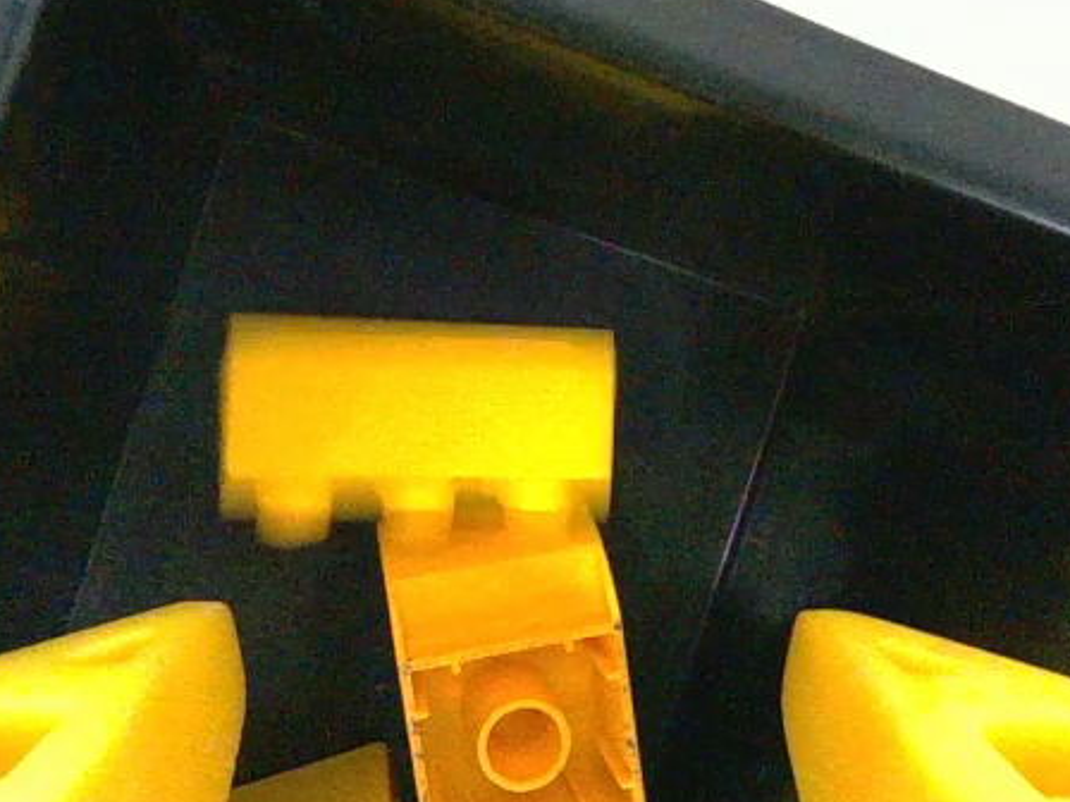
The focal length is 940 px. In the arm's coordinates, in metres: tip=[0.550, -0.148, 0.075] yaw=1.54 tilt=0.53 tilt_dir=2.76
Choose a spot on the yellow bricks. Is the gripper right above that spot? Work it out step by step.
Yellow bricks: at (514, 717)
Spot straight below the gripper: (465, 573)
Offset right in the image ≈ 0.007 m
Offset up in the image ≈ -0.021 m
Image right, in the arm's axes = (cos(yaw), sin(yaw)) = (cos(1.54), sin(1.54)) = (0.031, 1.000)
Image up, in the arm's axes = (-sin(yaw), cos(yaw)) = (-1.000, 0.031)
Move = offset right × image right + offset up × image up = 0.007 × (0.031, 1.000) + (-0.021) × (-1.000, 0.031) = (0.021, 0.006) m
Goal = tip + move = (0.550, -0.148) + (0.021, 0.006) = (0.571, -0.142) m
Length of the move = √(0.021² + 0.006²) = 0.022 m
Lined up (within 0.02 m)? 0.022 ≥ 0.02, so no
